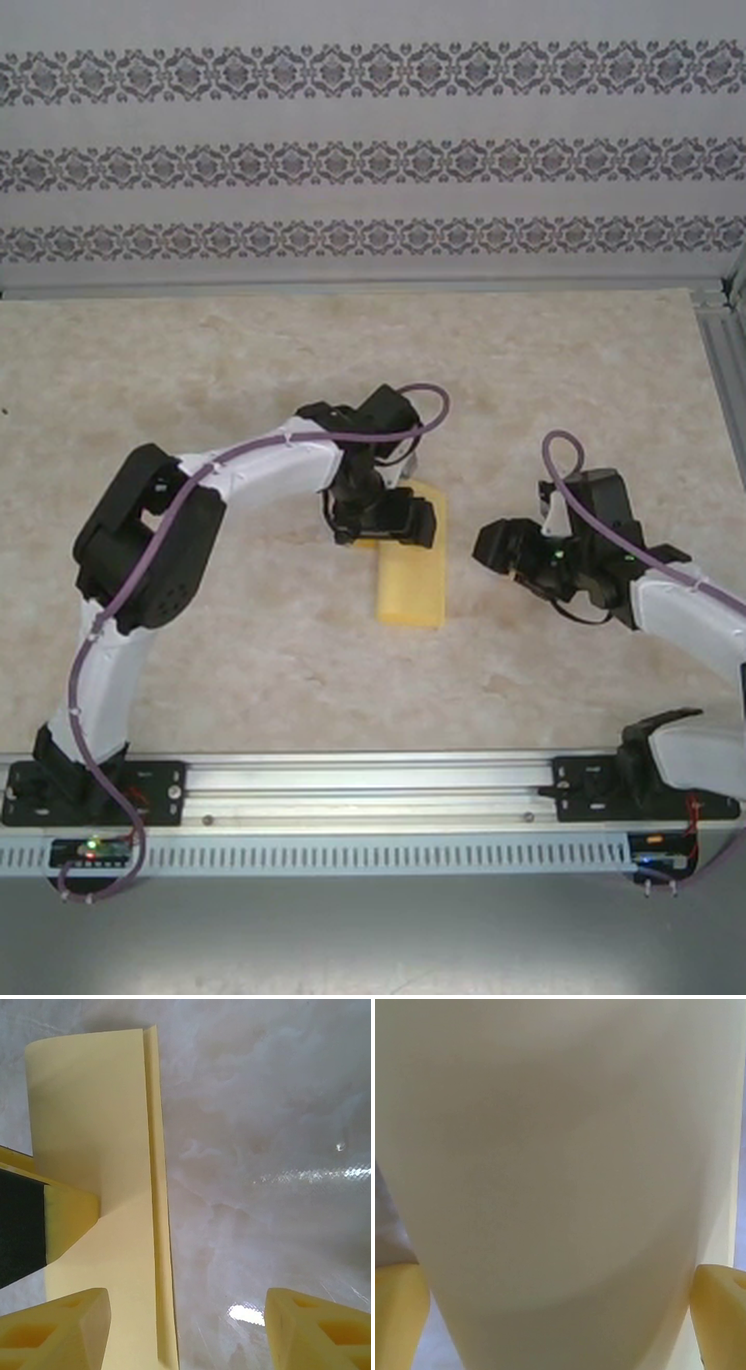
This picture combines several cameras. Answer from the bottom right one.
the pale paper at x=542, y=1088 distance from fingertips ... 4.7 centimetres
